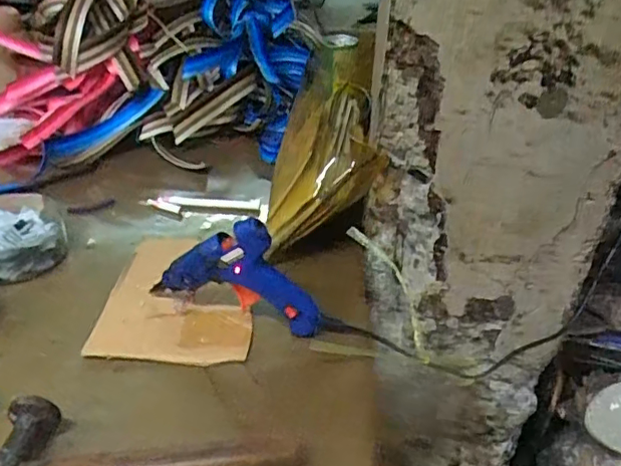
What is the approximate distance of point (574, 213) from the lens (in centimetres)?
50.3

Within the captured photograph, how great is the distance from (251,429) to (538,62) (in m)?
0.343

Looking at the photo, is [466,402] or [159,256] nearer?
[159,256]

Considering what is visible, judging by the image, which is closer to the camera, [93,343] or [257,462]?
[257,462]

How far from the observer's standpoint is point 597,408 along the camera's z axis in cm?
67.5

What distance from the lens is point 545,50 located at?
1.440 feet

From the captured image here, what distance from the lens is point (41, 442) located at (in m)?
0.368

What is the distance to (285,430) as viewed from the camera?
39.7cm

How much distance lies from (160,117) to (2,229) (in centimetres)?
27.8

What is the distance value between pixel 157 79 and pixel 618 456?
2.469 ft

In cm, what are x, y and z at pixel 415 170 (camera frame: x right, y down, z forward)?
(9.1, -5.4, 50.2)

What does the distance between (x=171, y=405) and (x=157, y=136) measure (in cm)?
43.8

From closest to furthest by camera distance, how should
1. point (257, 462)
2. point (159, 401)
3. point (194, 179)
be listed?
point (257, 462)
point (159, 401)
point (194, 179)

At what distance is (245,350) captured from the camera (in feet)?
1.520

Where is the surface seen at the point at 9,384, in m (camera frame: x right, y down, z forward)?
(-0.223, 0.112, 0.430)

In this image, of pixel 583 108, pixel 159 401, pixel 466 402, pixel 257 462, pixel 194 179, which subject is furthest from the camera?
pixel 194 179

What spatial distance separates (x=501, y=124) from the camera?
1.533 ft

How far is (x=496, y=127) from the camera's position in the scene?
0.469m

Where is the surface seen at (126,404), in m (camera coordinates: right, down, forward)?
(-0.130, 0.121, 0.411)

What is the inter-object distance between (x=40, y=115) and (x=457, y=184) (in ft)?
2.001

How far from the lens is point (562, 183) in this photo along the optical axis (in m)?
0.486

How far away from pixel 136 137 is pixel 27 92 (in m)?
0.217

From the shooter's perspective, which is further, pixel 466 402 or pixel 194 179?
pixel 194 179
